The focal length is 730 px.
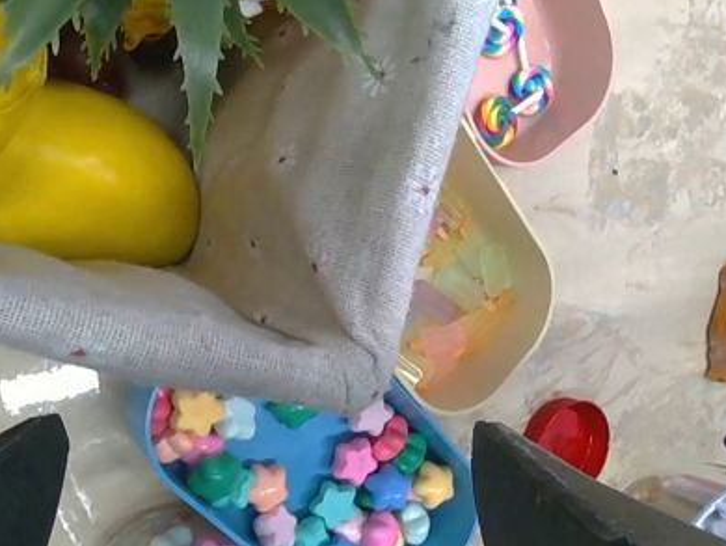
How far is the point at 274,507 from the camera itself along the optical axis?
0.339m

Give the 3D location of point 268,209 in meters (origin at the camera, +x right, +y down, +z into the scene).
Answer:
(-0.025, -0.016, 0.190)

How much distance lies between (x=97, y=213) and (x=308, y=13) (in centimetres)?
14.8

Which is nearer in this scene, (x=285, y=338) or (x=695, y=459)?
(x=285, y=338)

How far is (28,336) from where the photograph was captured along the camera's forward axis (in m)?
0.119

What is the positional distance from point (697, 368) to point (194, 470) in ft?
1.228

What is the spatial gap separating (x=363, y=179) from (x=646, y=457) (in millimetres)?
420

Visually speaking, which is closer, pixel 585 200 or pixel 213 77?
pixel 213 77

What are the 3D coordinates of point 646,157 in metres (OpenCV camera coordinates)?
(0.174, -0.071, 0.466)

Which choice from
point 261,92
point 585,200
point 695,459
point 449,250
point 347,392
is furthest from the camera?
point 695,459

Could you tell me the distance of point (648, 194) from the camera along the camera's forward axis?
0.472 m

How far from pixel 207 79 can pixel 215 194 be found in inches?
5.54

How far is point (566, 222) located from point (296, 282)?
0.295 m

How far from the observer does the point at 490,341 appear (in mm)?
390

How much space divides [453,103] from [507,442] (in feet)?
0.239

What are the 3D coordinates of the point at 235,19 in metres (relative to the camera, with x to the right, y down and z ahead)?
(-0.022, -0.043, 0.124)

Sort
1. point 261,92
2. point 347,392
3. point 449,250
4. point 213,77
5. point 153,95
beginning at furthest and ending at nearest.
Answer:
point 449,250 → point 153,95 → point 261,92 → point 347,392 → point 213,77

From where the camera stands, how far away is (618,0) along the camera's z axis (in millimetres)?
437

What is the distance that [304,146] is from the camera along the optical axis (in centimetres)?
18.2

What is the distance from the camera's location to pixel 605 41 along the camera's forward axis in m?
0.380

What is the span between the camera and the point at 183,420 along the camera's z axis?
0.956 feet

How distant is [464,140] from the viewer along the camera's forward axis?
1.128ft

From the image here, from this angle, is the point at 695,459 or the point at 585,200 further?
the point at 695,459
